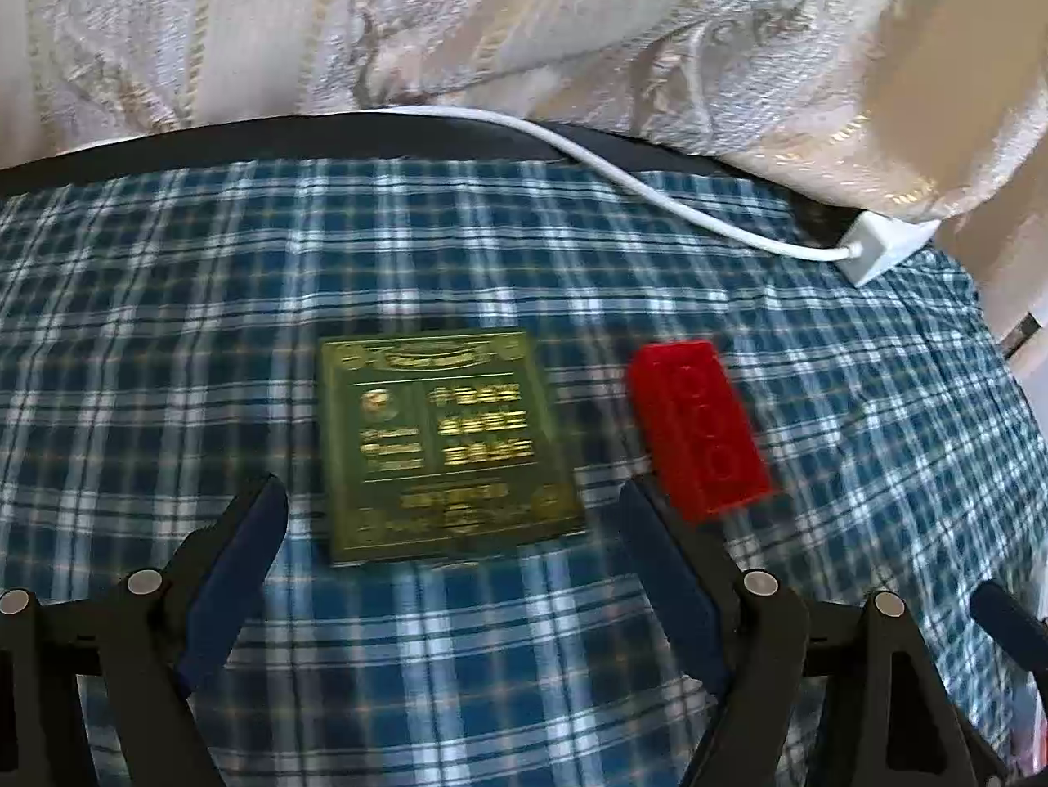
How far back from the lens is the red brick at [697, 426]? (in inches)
6.0 inches.

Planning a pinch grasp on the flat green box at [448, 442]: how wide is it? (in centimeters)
6.8 centimeters.

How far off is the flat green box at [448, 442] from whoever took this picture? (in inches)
5.5 inches.

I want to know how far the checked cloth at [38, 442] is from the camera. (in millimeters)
136 millimeters.

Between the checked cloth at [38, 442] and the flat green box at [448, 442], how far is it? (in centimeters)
15.1 centimeters.

